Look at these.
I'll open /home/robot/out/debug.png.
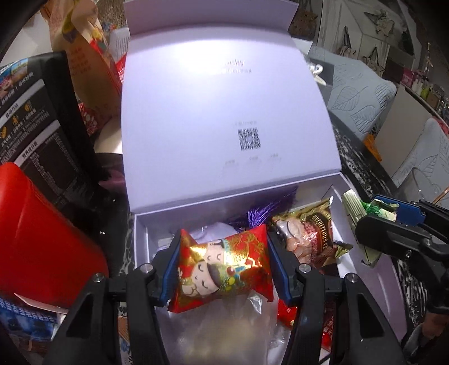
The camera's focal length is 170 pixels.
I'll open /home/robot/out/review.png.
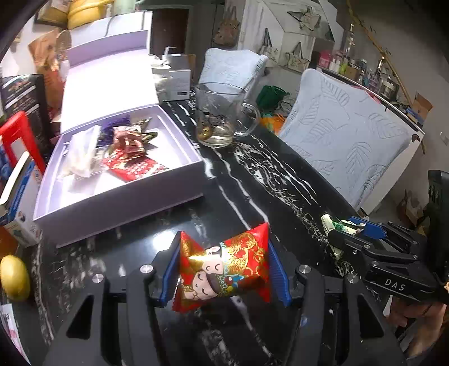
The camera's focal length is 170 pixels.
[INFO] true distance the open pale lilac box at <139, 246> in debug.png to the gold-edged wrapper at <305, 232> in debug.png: 14 centimeters
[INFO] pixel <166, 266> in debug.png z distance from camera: 8 centimeters
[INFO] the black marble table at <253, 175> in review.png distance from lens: 28 centimeters
